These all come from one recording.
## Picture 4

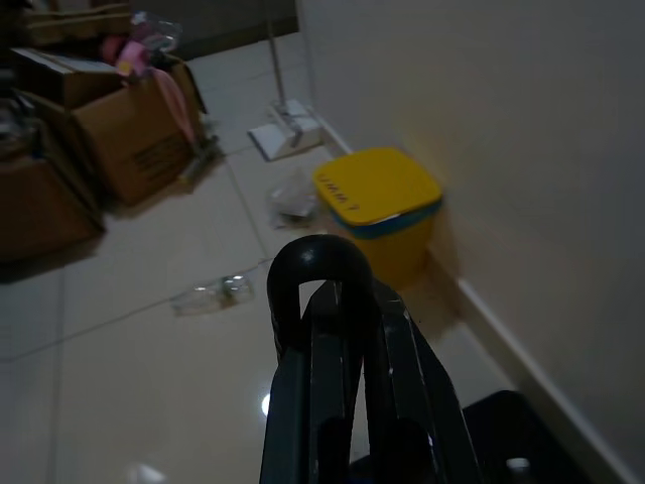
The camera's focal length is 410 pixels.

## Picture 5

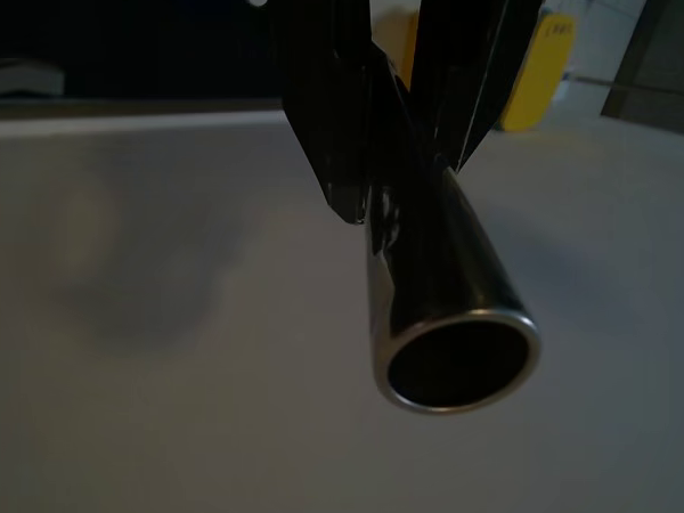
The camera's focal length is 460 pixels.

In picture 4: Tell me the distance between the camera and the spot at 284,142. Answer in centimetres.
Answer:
127.0
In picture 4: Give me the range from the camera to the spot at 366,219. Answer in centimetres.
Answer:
75.1
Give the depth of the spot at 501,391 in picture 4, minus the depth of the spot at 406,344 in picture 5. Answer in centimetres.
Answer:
70.0
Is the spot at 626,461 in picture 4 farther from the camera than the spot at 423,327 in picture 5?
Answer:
yes
